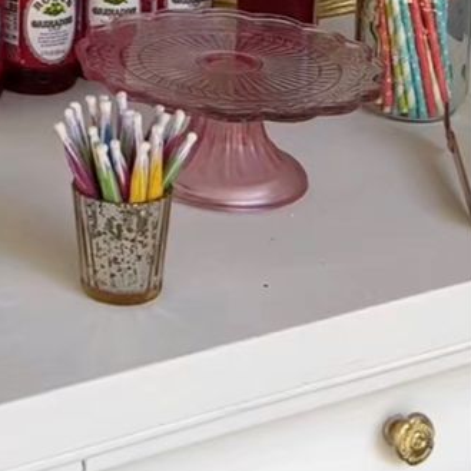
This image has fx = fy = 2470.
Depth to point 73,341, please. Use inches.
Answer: 58.2 in.
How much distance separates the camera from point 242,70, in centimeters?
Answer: 166.3 cm.
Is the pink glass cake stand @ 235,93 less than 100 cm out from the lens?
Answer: No.
